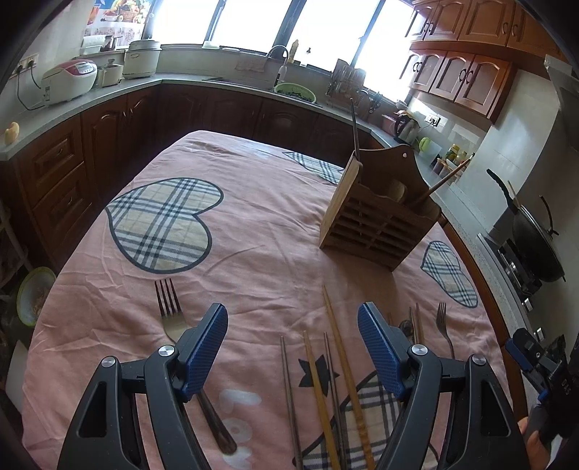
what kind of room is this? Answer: a kitchen
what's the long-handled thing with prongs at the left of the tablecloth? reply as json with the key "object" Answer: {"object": "fork"}
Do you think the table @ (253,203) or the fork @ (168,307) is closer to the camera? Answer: fork
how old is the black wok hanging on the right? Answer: can't tell from the photo
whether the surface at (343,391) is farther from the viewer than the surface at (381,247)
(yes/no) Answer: No
